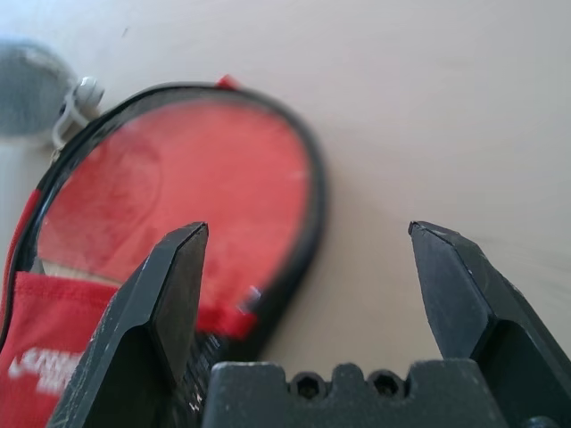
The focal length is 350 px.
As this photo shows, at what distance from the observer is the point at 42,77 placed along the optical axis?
249 mm

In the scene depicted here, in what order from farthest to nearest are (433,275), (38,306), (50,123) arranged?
(50,123) → (38,306) → (433,275)

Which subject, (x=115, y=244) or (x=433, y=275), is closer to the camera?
(x=433, y=275)

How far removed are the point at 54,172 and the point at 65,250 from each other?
60 millimetres

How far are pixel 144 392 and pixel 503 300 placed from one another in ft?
0.267

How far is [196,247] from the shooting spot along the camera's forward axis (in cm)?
11.1

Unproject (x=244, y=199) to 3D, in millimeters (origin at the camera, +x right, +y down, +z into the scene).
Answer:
(-23, -9, 220)

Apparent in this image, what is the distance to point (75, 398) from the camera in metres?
0.061

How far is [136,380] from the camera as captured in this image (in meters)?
0.073

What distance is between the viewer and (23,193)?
259mm

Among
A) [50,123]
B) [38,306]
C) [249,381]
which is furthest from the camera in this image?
[50,123]

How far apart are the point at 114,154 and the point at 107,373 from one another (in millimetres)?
208

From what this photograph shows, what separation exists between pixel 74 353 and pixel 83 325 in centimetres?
1.3

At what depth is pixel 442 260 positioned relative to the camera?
98mm

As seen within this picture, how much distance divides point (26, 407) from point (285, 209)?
157 mm

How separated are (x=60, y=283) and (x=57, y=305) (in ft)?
0.038

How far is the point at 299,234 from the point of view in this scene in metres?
0.204

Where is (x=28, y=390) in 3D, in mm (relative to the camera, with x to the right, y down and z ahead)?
(-114, 80, 158)

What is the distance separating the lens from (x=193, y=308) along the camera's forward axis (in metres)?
0.103

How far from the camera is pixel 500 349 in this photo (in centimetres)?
7.6

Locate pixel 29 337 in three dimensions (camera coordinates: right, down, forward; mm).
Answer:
(-122, 60, 170)

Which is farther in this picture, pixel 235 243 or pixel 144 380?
pixel 235 243

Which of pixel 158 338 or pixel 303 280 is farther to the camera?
pixel 303 280
